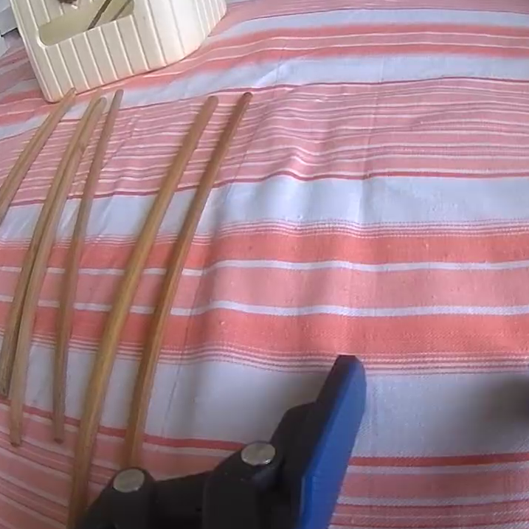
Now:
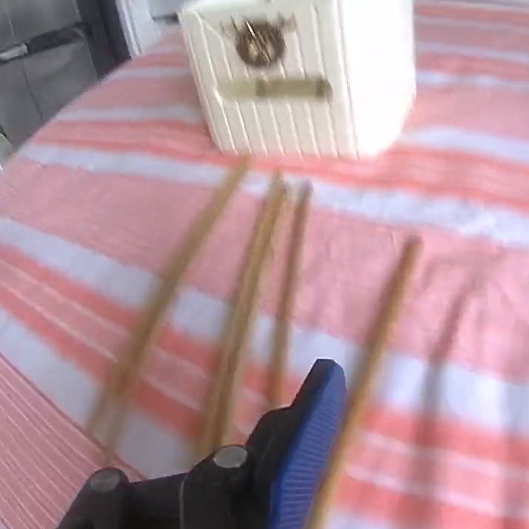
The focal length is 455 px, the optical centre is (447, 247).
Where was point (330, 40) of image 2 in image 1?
out of view
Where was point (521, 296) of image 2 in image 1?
[314, 116]
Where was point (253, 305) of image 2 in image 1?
[60, 196]
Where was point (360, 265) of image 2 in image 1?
[157, 134]
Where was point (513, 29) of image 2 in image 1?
out of view
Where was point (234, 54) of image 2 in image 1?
out of view
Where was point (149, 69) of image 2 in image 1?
out of view
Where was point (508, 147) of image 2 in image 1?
[308, 20]
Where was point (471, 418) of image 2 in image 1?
[256, 225]
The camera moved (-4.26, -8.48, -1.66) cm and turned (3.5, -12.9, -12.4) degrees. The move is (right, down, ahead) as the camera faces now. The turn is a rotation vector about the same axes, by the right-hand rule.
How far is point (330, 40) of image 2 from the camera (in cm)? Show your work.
Match in image 1: out of view, so can't triangulate
Estimated depth ≈ 25.9 cm
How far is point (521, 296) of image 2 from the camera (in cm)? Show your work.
Match in image 1: (314, 116)
Lens distortion: too large to triangulate
Estimated depth ≈ 23.7 cm
